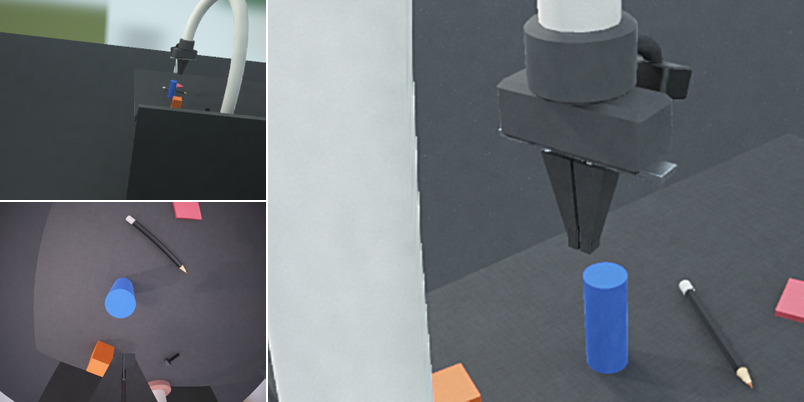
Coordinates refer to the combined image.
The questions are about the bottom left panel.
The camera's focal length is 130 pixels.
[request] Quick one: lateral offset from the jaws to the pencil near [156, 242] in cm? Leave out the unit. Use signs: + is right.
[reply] 5.0
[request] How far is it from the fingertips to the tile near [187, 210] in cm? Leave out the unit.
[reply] 24.7
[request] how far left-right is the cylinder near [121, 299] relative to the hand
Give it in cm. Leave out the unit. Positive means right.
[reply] -0.4
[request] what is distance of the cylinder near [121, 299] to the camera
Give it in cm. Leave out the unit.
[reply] 13.9
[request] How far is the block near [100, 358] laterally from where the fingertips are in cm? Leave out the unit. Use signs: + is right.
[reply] -4.3
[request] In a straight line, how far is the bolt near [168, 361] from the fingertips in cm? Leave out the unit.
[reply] 20.6
